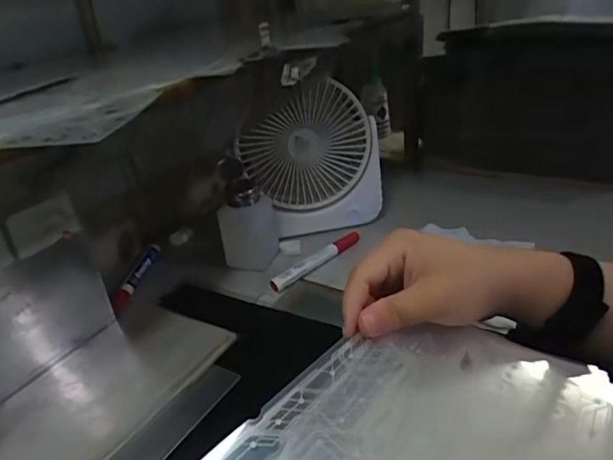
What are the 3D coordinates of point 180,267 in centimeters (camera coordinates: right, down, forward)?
(-15.9, 4.7, 61.7)

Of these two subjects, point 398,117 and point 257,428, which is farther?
point 398,117

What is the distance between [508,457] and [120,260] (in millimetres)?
565

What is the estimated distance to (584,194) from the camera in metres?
0.710

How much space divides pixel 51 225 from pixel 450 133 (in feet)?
2.276

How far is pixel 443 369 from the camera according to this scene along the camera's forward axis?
0.324m

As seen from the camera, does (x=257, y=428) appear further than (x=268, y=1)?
No

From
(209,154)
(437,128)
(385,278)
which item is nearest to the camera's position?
(385,278)

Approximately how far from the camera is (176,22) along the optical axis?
0.757 m

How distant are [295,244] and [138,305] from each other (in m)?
0.202

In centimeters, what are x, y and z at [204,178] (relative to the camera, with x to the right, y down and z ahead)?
(-16.6, -8.5, 80.2)

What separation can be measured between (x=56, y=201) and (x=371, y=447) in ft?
1.142

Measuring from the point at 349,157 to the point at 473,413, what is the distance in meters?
0.394

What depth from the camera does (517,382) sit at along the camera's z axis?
0.312 meters

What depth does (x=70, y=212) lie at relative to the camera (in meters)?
0.455

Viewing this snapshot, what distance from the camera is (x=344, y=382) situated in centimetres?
30.4

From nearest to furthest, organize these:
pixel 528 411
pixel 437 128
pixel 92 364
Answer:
pixel 528 411 < pixel 92 364 < pixel 437 128

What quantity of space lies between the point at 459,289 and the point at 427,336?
3.9cm

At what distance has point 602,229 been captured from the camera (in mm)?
785

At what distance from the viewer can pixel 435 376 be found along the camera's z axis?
31.9 cm

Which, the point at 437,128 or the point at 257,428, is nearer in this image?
the point at 257,428

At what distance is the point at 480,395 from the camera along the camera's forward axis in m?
0.306

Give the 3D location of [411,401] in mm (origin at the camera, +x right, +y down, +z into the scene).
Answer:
(65, 105, 301)
